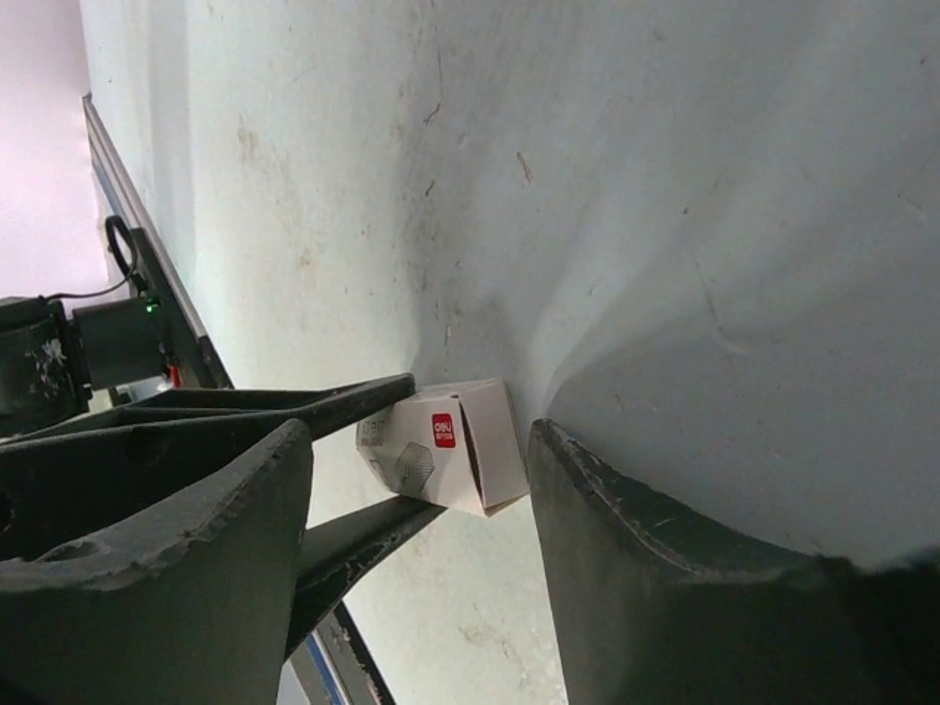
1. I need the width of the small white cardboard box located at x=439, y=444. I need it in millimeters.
Around 31 millimeters, I'd say.
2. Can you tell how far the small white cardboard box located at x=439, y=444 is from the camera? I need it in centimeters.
It's roughly 16.0 centimeters from the lens.
